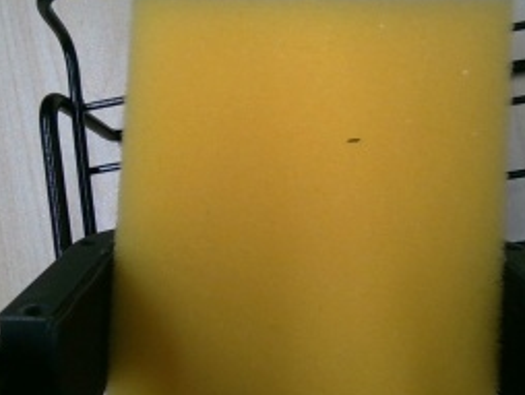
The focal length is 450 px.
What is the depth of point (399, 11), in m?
0.08
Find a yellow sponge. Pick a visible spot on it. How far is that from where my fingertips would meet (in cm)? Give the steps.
Where the fingertips would meet: pixel (282, 247), depth: about 11.2 cm
Yellow sponge: pixel (306, 230), depth: about 6.7 cm
Forward = object depth - fingertip depth = 6.7 - 11.2 = -4.5 cm
Right of the fingertips: about 0.0 cm
Down from the fingertips: about -0.5 cm
Distance = sqrt(forward^2 + right^2 + down^2) = sqrt((-4.5)^2 + 0.0^2 + (-0.5)^2) = 4.5 cm
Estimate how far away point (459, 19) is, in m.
0.07
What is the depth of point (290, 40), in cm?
7.6
